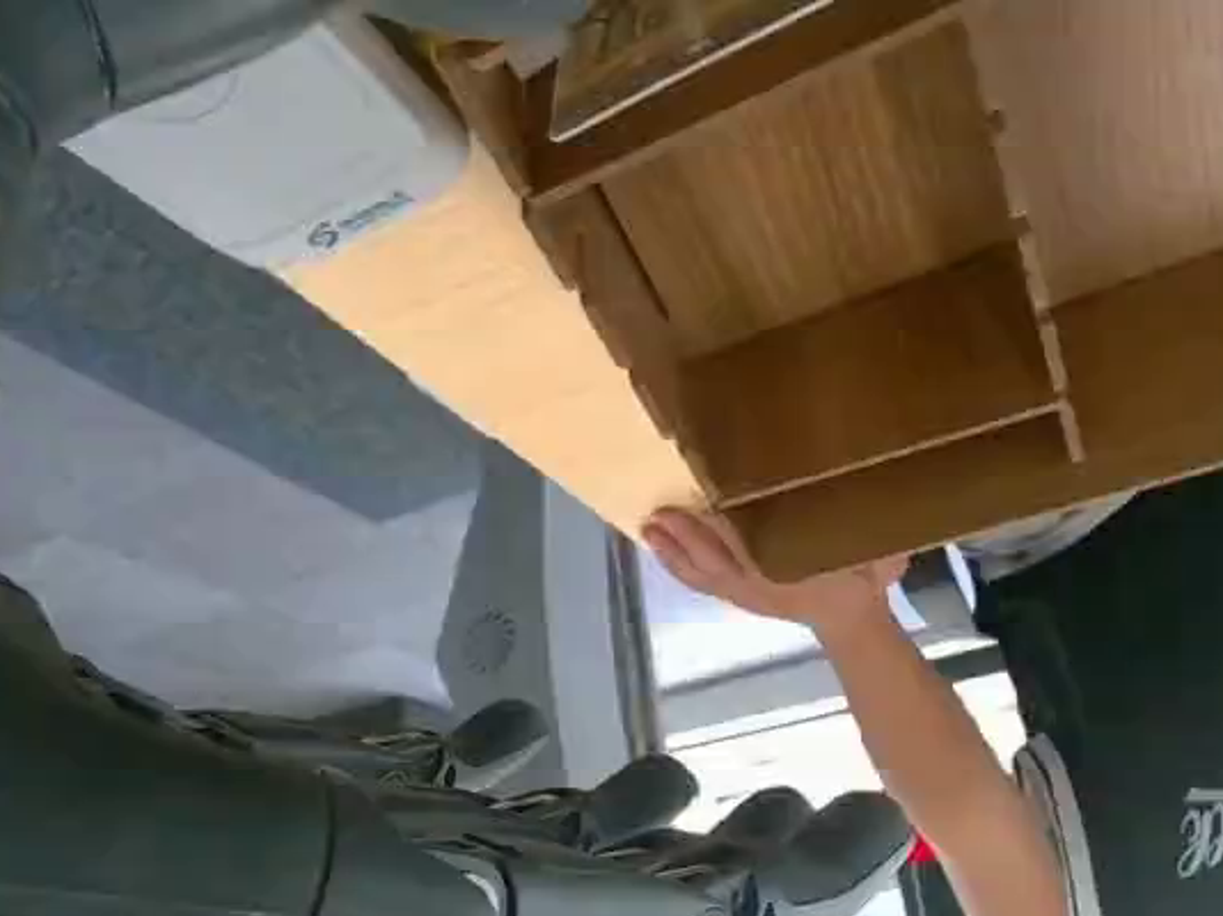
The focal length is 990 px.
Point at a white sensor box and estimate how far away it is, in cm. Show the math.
Location: (255, 138)
Edges: (162, 211), (426, 90)
Size in pixels = √((426 − 162)² + (211 − 90)²) = 290 px
Physical size ≈ 8.3 cm
Depth = focal length × physical size ÷ size in pixels = 990 × 8.3 ÷ 290 = 28.3 cm
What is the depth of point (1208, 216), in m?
0.271
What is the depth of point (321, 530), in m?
2.254
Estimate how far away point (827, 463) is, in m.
0.277
